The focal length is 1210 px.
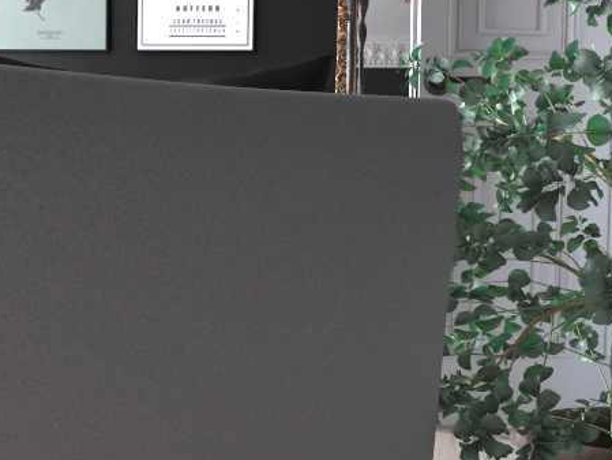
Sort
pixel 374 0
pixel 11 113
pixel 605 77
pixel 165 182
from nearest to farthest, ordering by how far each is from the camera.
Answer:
1. pixel 11 113
2. pixel 165 182
3. pixel 605 77
4. pixel 374 0

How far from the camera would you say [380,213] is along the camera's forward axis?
4.16 ft

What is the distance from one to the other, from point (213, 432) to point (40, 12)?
715 cm

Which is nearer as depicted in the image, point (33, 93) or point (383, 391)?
point (33, 93)

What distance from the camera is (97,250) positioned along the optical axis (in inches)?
40.2

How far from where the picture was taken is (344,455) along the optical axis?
1.27m

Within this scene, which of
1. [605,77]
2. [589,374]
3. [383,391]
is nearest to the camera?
[605,77]

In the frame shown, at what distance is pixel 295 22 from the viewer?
307 inches

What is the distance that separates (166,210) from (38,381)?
0.19m

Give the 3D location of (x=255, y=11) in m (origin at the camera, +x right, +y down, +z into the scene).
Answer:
(-0.33, -1.40, 7.77)

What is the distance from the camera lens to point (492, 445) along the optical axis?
4.79 ft

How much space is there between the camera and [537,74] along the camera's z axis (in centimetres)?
183

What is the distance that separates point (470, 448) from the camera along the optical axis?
56.5 inches

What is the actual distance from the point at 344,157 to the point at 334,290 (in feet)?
0.44

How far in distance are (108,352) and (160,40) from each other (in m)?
6.97

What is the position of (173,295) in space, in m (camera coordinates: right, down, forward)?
(-0.12, 0.06, 1.08)

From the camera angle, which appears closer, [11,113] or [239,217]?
[11,113]

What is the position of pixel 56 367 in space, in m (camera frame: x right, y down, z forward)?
(-0.21, 0.12, 1.01)

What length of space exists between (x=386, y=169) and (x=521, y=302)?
0.46 metres

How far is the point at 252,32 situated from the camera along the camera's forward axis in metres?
7.77

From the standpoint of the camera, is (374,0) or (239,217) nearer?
(239,217)

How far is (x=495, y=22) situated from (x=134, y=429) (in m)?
2.62

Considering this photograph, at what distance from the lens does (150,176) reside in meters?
1.06
